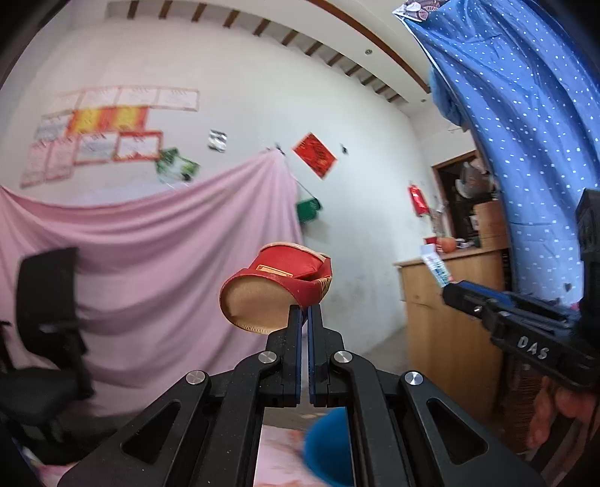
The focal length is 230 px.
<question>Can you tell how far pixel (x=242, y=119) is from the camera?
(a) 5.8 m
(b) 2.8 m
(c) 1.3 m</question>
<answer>c</answer>
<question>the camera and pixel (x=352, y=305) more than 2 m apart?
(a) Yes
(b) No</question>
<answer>b</answer>
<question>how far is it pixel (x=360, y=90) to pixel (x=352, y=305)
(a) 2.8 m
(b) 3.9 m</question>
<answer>a</answer>
